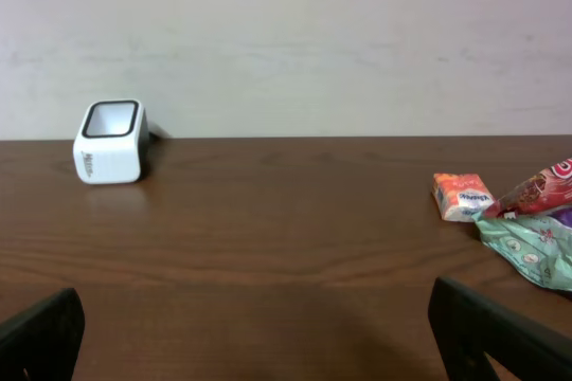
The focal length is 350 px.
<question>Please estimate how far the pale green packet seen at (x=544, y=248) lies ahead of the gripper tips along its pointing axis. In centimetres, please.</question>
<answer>19.1 cm</answer>
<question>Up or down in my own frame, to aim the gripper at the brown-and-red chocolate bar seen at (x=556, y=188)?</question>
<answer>down</answer>
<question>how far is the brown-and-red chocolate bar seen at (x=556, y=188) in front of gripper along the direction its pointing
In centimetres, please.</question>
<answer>21.7 cm</answer>
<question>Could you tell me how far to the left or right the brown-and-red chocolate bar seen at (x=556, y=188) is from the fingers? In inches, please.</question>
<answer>11.2 in to the right</answer>
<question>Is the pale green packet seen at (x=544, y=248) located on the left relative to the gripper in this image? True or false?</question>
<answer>false</answer>
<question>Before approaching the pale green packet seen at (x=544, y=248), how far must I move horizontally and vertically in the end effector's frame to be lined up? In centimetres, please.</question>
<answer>26.9 cm to the right, 10.7 cm down</answer>
